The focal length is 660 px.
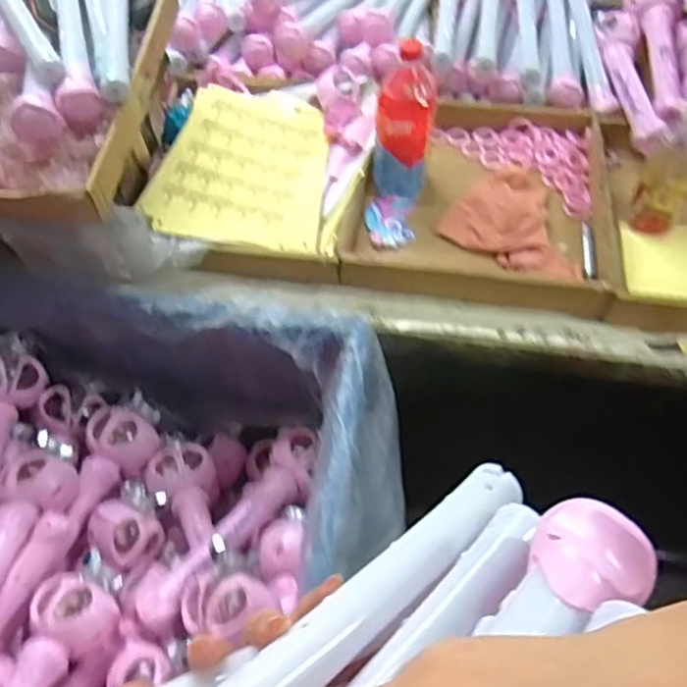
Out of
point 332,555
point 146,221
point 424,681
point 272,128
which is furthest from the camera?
point 272,128

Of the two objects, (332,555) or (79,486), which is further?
(79,486)

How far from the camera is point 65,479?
2.761 ft

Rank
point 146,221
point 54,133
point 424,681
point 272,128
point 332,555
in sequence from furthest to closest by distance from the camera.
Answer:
point 272,128 → point 146,221 → point 54,133 → point 332,555 → point 424,681

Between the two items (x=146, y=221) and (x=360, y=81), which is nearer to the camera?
(x=146, y=221)

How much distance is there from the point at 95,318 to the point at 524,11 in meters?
0.85

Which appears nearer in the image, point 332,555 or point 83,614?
point 332,555

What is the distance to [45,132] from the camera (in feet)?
2.44

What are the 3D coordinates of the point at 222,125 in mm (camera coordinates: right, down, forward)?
(-180, -325, 981)

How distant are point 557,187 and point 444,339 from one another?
32.2cm

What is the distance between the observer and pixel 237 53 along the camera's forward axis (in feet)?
3.73

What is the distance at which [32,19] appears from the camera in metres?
0.80

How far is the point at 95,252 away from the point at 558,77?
2.483 feet

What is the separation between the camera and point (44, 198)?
0.75 metres

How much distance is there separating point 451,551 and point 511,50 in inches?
36.97

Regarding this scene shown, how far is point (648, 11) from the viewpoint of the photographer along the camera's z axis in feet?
3.51

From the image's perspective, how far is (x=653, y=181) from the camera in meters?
0.86

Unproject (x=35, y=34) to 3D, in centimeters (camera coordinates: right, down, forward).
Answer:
(-36.4, -36.5, 78.1)

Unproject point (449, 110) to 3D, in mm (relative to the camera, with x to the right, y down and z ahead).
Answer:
(170, -376, 1065)

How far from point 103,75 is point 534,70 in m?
0.64

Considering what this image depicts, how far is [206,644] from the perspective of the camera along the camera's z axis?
297mm

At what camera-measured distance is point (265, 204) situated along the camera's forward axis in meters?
0.91

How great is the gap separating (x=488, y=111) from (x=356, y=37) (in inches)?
9.88
